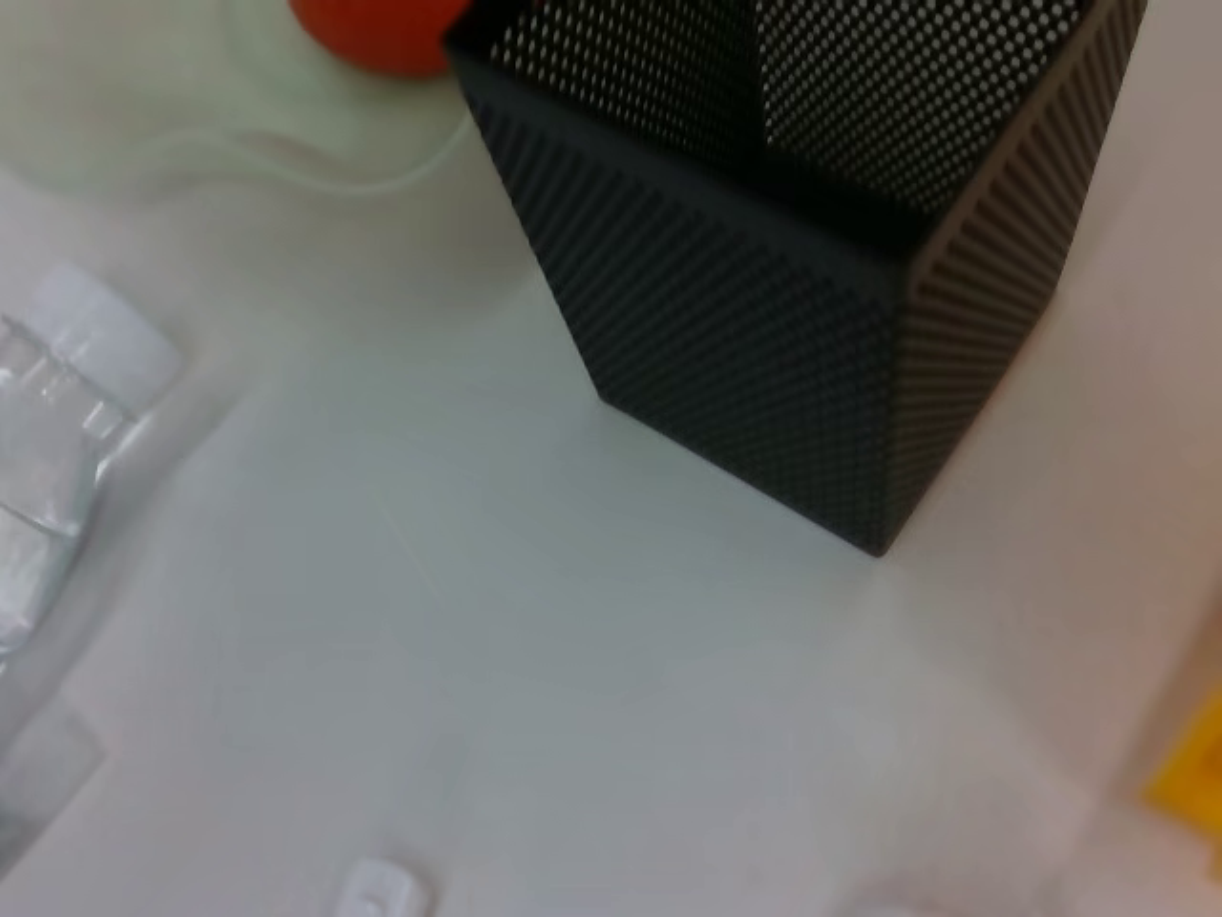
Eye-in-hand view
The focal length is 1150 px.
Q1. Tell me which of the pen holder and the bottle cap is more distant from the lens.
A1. The bottle cap.

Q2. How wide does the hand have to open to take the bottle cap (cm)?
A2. About 2.1 centimetres.

